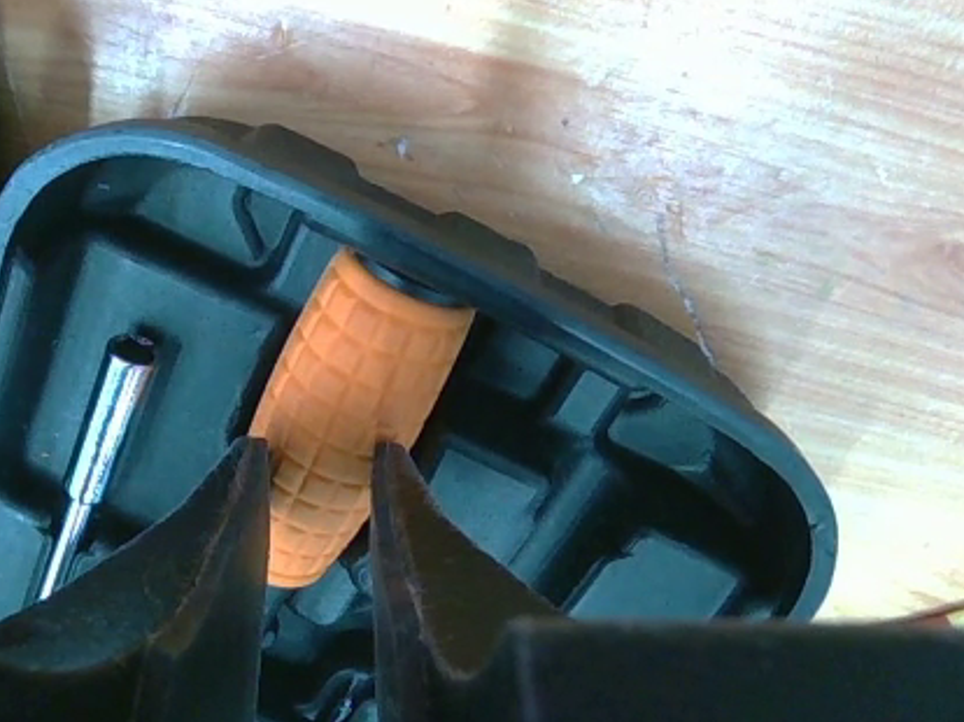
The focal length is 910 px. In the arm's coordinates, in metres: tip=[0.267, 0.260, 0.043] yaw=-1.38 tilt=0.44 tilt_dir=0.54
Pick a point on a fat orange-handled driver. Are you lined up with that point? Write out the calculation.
Fat orange-handled driver: pixel (371, 352)
Going straight down, the gripper lands at: (322, 466)
Error right in the picture ≈ 0.007 m
Error up in the picture ≈ 0.021 m
Picture right, in the arm's axes = (cos(yaw), sin(yaw)) = (cos(-1.38), sin(-1.38)) = (0.190, -0.982)
Picture up, in the arm's axes = (-sin(yaw), cos(yaw)) = (0.982, 0.190)
Move = error right * picture right + error up * picture up = 0.007 * (0.190, -0.982) + 0.021 * (0.982, 0.190) = (0.022, -0.003) m
Goal = tip + move = (0.267, 0.260) + (0.022, -0.003) = (0.289, 0.257) m
Distance to move = sqrt(0.022^2 + (-0.003)^2) = 0.022 m
Lined up (within 0.02 m)? 0.022 >= 0.02, so no
